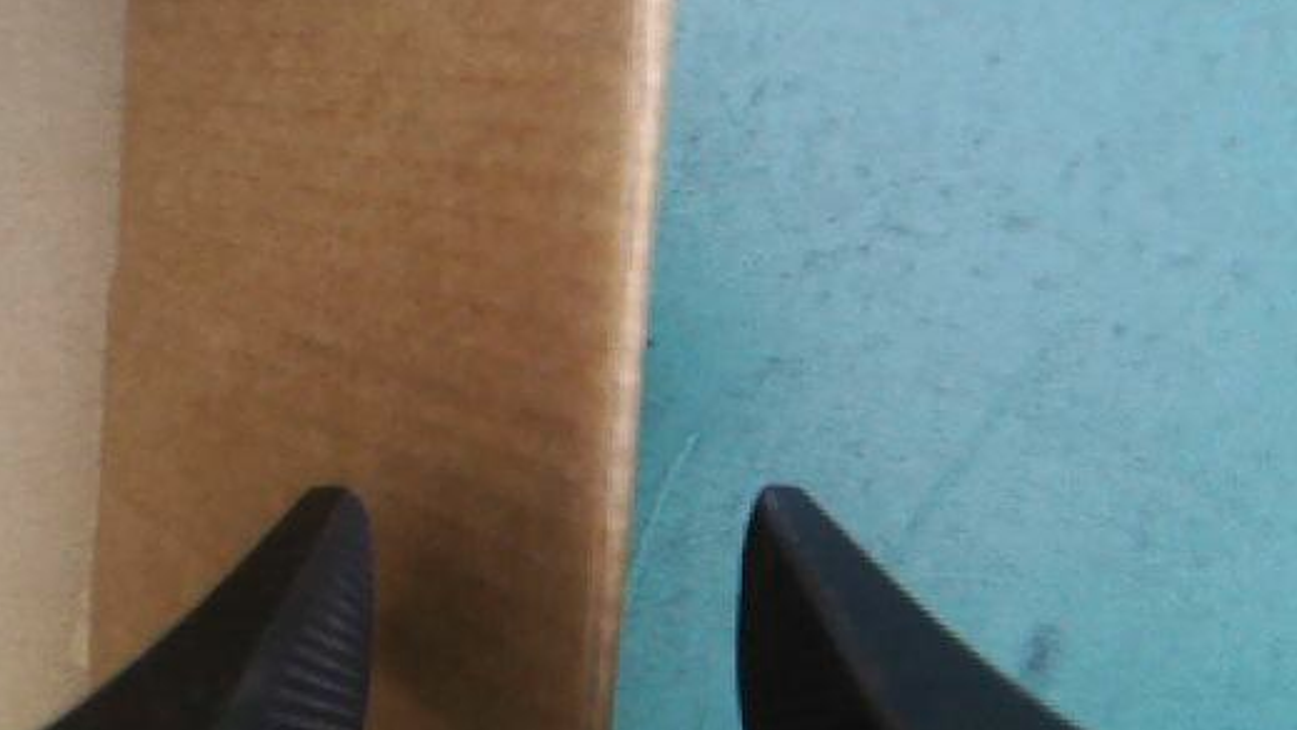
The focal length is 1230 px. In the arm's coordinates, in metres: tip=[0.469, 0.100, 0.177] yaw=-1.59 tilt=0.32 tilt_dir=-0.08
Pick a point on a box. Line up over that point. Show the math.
Box: at (198, 183)
Going straight down, the gripper lands at: (551, 576)
Gap right in the image: about -0.048 m
Gap up in the image: about 0.038 m
Image right, in the arm's axes = (cos(yaw), sin(yaw)) = (cos(-1.59), sin(-1.59)) = (-0.019, -1.000)
Image up, in the arm's axes = (-sin(yaw), cos(yaw)) = (1.000, -0.019)
Move = gap right * image right + gap up * image up = -0.048 * (-0.019, -1.000) + 0.038 * (1.000, -0.019) = (0.039, 0.047) m
New position = tip + move = (0.469, 0.100) + (0.039, 0.047) = (0.508, 0.147) m
Length of the move = sqrt(0.039^2 + 0.047^2) = 0.061 m
Lined up already (within 0.02 m)? 0.061 >= 0.02, so no
